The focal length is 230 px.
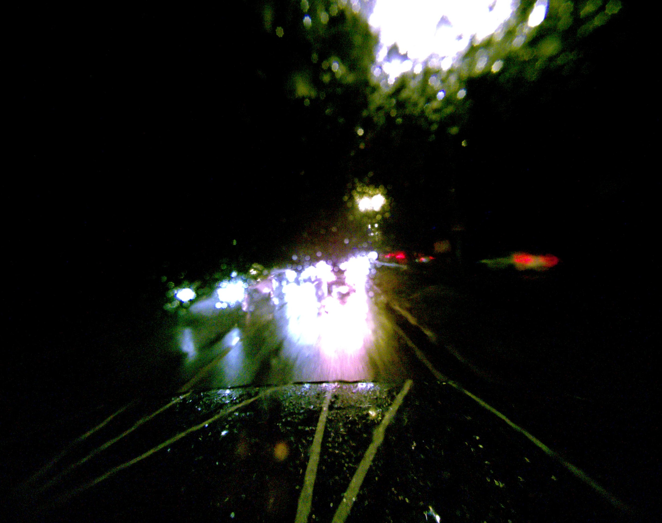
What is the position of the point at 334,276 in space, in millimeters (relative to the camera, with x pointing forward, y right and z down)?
(12049, 129, 624)

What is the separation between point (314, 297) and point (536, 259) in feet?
42.5

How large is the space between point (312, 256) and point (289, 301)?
187 feet

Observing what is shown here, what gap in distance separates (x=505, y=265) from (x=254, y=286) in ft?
53.1

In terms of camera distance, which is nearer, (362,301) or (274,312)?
(274,312)

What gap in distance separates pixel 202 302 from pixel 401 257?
6278 cm

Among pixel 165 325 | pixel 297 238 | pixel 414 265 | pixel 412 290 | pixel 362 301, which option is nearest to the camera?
pixel 165 325

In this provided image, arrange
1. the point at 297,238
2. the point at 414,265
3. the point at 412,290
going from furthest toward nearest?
the point at 297,238 → the point at 414,265 → the point at 412,290

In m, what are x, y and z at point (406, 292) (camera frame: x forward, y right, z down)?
(9.62, 3.09, 1.17)

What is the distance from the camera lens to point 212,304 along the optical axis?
22.2ft

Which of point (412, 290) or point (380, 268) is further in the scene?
point (380, 268)

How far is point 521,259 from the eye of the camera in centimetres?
1435

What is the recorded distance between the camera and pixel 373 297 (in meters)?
9.98

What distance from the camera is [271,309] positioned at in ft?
27.2

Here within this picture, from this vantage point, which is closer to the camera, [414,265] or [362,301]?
[362,301]

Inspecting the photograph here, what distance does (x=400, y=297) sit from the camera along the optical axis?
8814mm

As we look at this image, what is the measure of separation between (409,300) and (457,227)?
301 cm

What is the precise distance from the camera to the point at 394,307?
7478mm

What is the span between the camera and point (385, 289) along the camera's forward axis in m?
11.3

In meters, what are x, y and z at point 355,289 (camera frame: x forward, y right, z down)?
(12.79, 1.26, 1.41)

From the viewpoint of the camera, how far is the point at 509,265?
15210mm

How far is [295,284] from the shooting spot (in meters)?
17.8

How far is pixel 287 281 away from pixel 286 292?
23.7 ft
